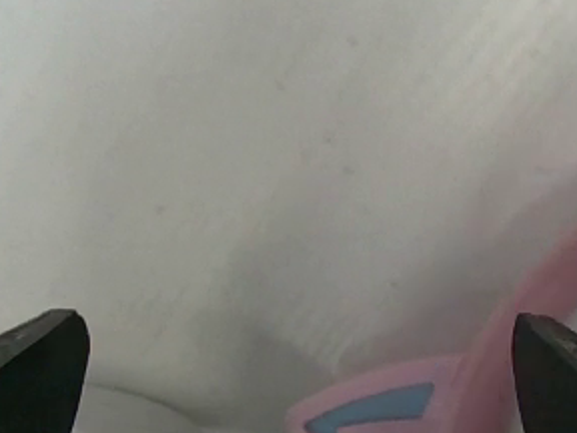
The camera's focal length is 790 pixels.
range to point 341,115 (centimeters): 20
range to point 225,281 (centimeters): 22
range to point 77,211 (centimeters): 24
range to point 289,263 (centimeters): 21
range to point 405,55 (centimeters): 19
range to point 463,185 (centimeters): 19
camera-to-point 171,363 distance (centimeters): 23
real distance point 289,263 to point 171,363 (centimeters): 5
